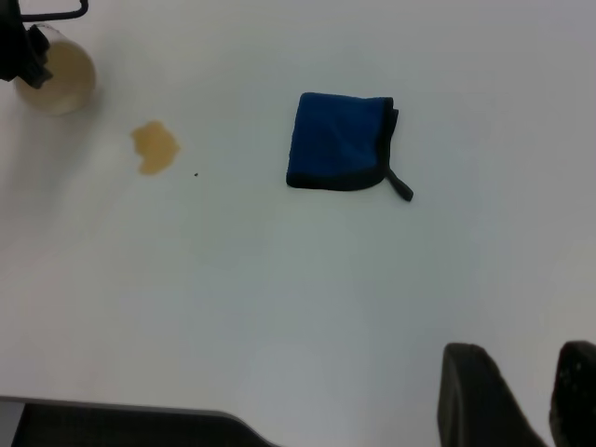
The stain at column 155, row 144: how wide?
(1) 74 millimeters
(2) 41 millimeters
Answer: 2
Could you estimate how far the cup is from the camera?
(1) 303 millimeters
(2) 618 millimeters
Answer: 2
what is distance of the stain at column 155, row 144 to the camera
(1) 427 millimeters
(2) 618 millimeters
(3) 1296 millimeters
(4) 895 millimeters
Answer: 2
